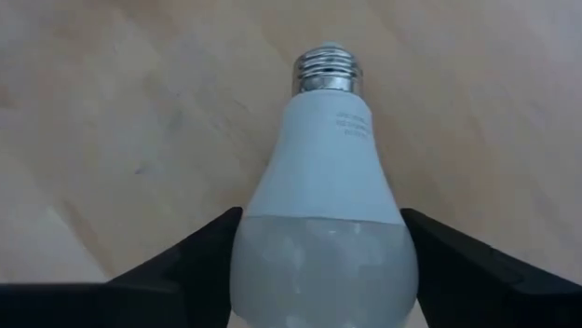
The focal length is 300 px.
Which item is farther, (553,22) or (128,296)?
(553,22)

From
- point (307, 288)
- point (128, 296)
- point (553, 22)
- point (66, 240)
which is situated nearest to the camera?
point (128, 296)

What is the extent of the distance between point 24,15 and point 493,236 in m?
0.24

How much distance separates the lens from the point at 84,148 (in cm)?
14.4

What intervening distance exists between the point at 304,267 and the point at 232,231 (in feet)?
0.09

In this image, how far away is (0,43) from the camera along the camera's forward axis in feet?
0.49

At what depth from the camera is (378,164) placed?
0.297ft

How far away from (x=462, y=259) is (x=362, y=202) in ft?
0.09

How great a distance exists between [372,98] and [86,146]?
13.5 centimetres

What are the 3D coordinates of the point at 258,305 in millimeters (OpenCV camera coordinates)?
(-8, 34, 72)

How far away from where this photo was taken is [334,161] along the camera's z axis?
81 mm

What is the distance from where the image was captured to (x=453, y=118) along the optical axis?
0.409 ft

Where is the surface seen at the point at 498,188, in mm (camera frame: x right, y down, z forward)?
(86, 10, 122)

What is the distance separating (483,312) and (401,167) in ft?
0.23

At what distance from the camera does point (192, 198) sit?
138mm

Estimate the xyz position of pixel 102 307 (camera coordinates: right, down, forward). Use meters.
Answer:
(-0.024, 0.018, 0.038)

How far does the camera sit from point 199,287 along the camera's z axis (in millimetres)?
65

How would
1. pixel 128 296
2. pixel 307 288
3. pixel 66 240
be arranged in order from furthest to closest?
pixel 66 240 → pixel 307 288 → pixel 128 296

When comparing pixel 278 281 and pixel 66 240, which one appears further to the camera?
pixel 66 240

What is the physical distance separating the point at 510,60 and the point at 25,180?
0.747ft

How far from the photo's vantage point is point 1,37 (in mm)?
148

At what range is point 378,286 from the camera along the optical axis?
0.07m

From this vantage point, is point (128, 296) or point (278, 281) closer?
point (128, 296)
